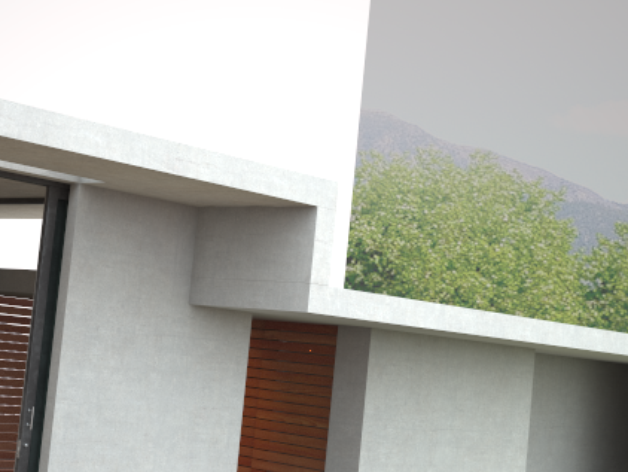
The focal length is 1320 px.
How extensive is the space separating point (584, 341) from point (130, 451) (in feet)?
18.2

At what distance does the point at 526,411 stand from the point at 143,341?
647cm

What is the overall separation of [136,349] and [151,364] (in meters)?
0.23

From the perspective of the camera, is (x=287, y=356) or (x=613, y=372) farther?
(x=613, y=372)

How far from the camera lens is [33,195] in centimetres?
1279

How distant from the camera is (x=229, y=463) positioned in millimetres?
12714

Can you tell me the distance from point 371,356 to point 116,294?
367 centimetres

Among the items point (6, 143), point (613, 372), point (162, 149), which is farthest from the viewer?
point (613, 372)

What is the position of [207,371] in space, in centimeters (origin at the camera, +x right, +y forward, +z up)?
(-102, 1248, -129)

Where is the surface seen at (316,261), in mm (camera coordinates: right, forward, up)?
(16, 11365, -220)

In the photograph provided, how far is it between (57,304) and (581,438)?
452 inches

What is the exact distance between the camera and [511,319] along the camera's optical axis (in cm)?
1364

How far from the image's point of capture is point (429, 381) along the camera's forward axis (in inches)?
595

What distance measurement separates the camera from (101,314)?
37.8 feet

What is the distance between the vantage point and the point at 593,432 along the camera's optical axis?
20782mm

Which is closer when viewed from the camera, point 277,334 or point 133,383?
point 133,383

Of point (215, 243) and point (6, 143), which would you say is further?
point (215, 243)

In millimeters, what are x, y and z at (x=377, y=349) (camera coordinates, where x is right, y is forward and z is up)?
(684, 14392, -1236)

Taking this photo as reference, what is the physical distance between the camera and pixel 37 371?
442 inches

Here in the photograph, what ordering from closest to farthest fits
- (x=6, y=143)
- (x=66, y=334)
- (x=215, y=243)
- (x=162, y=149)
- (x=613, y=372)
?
(x=6, y=143), (x=162, y=149), (x=66, y=334), (x=215, y=243), (x=613, y=372)

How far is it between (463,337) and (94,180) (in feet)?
16.9

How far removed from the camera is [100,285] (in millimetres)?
11487

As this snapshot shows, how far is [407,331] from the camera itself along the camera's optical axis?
1443 centimetres
